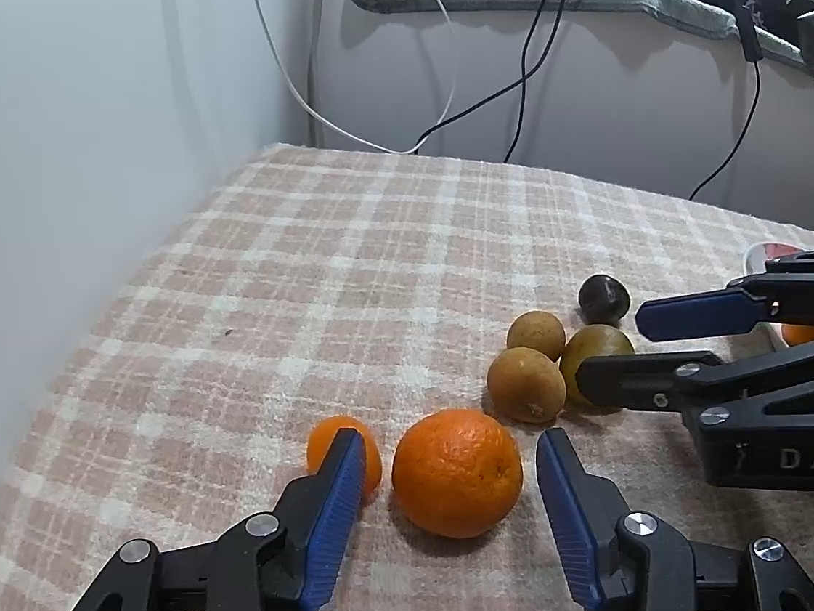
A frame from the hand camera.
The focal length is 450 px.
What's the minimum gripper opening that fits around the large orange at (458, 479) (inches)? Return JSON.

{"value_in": 1.4}

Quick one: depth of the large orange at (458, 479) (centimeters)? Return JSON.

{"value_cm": 11.2}

